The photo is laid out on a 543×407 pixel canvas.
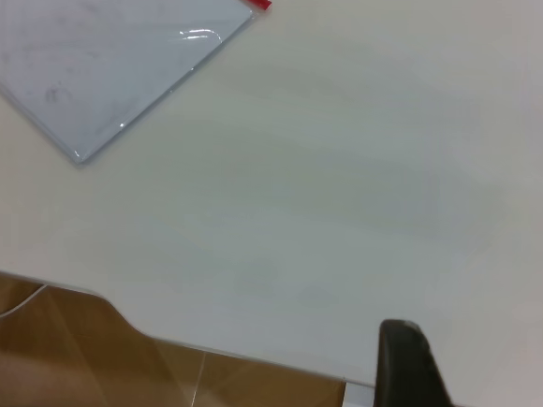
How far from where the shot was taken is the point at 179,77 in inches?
20.48

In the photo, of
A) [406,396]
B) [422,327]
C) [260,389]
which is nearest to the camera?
[406,396]

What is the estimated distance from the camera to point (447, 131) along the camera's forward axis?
1.667 ft

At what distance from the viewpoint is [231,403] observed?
1.165 m

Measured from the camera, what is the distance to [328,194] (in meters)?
0.486

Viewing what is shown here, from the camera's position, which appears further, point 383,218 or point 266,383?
point 266,383

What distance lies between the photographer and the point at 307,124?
19.99 inches

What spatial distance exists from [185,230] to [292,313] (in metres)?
0.111

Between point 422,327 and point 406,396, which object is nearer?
point 406,396

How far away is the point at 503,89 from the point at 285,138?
0.673 feet

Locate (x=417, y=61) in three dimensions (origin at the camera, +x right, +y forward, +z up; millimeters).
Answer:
(135, 533, 132)

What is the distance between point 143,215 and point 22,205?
0.101 meters

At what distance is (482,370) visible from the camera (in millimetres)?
438

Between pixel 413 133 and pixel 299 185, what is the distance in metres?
0.114

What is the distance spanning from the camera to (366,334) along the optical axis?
44.6cm

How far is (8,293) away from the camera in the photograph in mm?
1234

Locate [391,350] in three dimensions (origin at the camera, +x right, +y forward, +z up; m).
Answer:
(0.023, 0.108, -0.028)

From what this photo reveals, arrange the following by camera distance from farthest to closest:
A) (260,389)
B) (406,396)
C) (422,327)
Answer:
(260,389), (422,327), (406,396)

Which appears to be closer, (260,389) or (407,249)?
(407,249)

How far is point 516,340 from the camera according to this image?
447mm

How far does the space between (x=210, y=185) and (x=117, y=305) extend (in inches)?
4.86

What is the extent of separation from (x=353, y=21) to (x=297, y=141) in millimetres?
139

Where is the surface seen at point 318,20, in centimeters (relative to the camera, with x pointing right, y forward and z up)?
(4.5, 54.7, 17.5)
